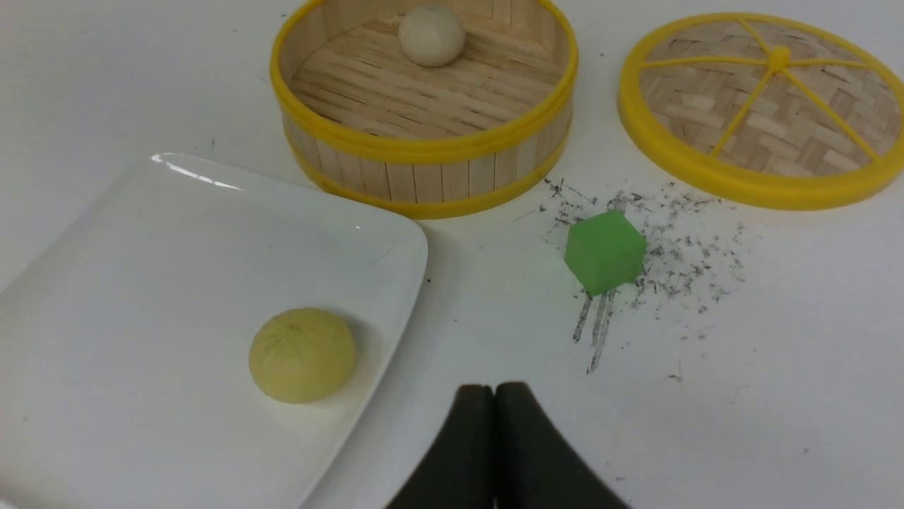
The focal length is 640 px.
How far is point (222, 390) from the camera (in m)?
0.362
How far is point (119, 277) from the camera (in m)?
0.414
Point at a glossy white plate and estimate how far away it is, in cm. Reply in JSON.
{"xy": [208, 246], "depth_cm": 42.9}
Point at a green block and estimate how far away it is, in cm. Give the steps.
Location: (607, 246)
Edges: (569, 267), (641, 235)
Size in pixels = sqrt((641 - 569)^2 + (267 - 235)^2) = 79 px
Actual size ≈ 4.9 cm
Depth = focal length * actual size / size in pixels = 640 * 4.9 / 79 = 39.7 cm
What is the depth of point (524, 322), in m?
0.392
